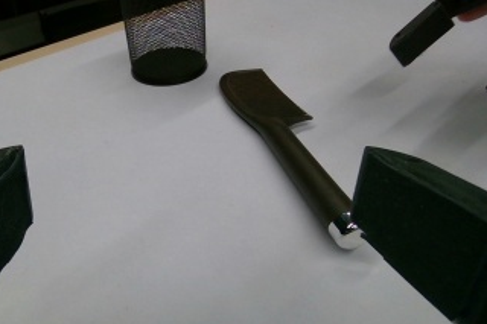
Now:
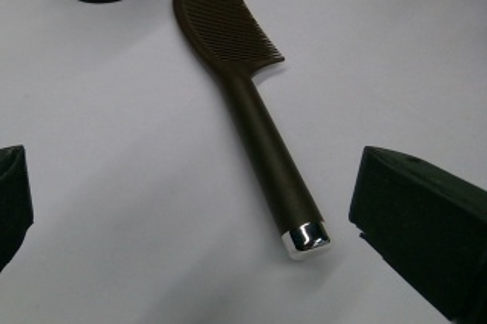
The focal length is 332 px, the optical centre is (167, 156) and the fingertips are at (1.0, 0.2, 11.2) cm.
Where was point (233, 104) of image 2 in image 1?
[275, 142]
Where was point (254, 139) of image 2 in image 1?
[296, 161]
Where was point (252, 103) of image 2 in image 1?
[290, 140]
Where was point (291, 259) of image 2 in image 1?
[338, 247]
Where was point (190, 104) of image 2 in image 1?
[238, 148]
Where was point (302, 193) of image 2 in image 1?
[339, 193]
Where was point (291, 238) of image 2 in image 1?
[335, 225]
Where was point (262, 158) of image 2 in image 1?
[304, 173]
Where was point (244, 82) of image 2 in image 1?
[282, 128]
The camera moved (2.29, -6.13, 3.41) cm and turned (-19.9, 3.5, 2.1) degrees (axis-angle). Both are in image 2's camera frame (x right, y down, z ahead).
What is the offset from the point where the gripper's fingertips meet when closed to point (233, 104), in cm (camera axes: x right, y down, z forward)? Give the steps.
In image 1: (275, 142)
Lens distortion: small
Without the rotation = (275, 142) rotated by (19.9, -3.5, -2.1) degrees = (258, 17)
Parallax in y = 17 - 104 = -87 px
Pixels from centre = 17 - 156 = -139 px
Depth = (focal length · move down - pixels from centre · move ahead) / parallax = (332 · (-6.13) - (-139) · 3.41) / (-87) = (-2035.16 - (-473.99)) / (-87) = -1561.17 / (-87) = 17.9 cm
Right of the camera = (x - centre x) · depth / focal length = (233 - 167) · 17.9 / 332 = 3.6 cm
Down from the camera = (y - centre y) · depth / focal length = (104 - 156) · 17.9 / 332 = -2.8 cm
Offset = (right, down, depth) - fingertips = (3.6, -2.8, 17.9) - (1.0, 0.2, 11.2) = (2.6, -3.0, 6.7) cm
Between the fingers? no
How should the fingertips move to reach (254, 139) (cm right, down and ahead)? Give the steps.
In image 1: (296, 161)
Lens distortion: small
Without the rotation = (296, 161) rotated by (19.9, -3.5, -2.1) degrees = (278, 38)
Parallax in y = 38 - 139 = -101 px
Pixels from centre = 38 - 156 = -118 px
Depth = (focal length · move down - pixels from centre · move ahead) / parallax = (332 · (-6.13) - (-118) · 3.41) / (-101) = (-2035.16 - (-402.38)) / (-101) = -1632.78 / (-101) = 16.2 cm
Right of the camera = (x - centre x) · depth / focal length = (254 - 167) · 16.2 / 332 = 4.2 cm
Down from the camera = (y - centre y) · depth / focal length = (139 - 156) · 16.2 / 332 = -0.8 cm
Offset = (right, down, depth) - fingertips = (4.2, -0.8, 16.2) - (1.0, 0.2, 11.2) = (3.2, -1.0, 5.0) cm
Between the fingers? no
